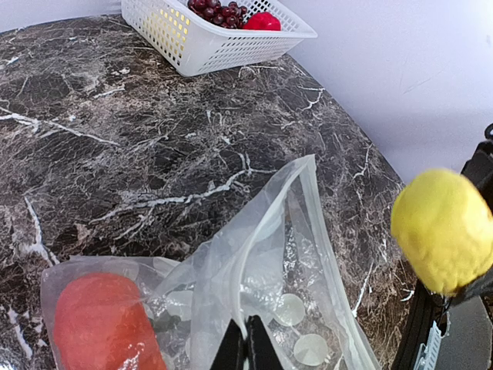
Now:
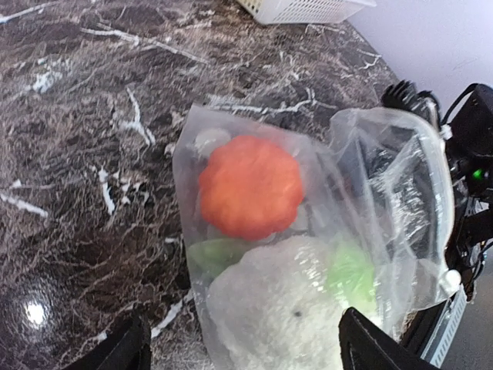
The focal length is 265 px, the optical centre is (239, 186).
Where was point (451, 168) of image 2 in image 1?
hidden
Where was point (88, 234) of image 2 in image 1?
out of view
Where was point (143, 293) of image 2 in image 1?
out of view
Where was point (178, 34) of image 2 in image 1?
[83, 109]
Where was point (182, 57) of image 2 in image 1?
[87, 142]
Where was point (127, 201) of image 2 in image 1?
[43, 344]
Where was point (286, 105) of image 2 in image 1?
[215, 185]
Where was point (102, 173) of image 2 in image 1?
[12, 314]
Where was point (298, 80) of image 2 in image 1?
[229, 145]
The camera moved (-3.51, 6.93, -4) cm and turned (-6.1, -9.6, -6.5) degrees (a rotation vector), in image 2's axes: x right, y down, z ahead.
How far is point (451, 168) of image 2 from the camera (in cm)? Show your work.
In image 1: hidden, so can't triangulate
Depth: about 21.2 cm
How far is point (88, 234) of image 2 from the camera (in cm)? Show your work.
In image 1: out of view, so can't triangulate
Depth: about 17.7 cm
